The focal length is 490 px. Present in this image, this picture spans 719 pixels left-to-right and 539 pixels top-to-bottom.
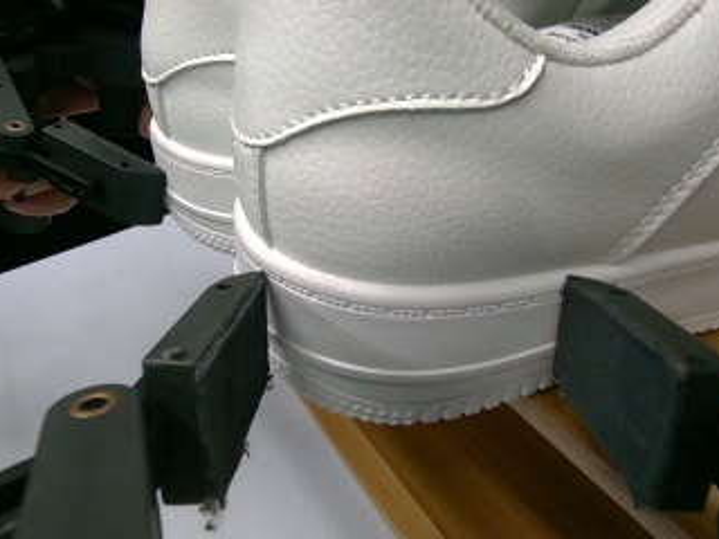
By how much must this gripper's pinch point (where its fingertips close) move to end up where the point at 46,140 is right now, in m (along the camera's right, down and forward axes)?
(-0.114, -0.049, 0.049)

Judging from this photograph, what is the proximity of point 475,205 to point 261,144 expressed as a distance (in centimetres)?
4.7

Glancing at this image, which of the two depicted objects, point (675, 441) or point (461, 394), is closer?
point (675, 441)

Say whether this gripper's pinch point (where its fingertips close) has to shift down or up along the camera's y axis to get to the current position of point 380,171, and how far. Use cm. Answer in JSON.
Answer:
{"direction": "up", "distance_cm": 2.5}

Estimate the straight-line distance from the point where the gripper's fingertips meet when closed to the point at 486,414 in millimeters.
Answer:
256

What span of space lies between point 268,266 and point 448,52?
0.05 m

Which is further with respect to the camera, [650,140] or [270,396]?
[270,396]

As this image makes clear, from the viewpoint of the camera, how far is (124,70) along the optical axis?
0.22 m

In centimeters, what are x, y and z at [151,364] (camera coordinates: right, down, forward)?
(-2.9, 1.3, 6.8)

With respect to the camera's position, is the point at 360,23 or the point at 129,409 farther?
the point at 360,23

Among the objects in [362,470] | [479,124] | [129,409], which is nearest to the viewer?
[129,409]

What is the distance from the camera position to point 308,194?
0.338 feet

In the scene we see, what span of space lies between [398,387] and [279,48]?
0.231ft

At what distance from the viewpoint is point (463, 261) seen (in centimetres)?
10.3

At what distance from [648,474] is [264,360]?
67mm

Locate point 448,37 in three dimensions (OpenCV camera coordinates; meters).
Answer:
(0.016, -0.041, 0.085)

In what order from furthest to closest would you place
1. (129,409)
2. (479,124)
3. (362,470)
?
(362,470)
(479,124)
(129,409)

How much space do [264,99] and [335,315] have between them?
0.157ft

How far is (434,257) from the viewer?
10.2cm

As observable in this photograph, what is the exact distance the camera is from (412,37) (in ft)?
0.28

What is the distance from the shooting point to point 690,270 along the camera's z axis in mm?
98

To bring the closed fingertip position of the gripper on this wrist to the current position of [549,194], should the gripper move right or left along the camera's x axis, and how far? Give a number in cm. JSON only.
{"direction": "right", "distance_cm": 2.8}

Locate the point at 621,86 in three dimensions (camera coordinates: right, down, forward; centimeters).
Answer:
(5.0, -3.5, 9.2)

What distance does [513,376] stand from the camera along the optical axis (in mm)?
97

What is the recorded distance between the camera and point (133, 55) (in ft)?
0.70

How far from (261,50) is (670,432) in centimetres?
9.8

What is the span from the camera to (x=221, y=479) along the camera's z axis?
2.98 inches
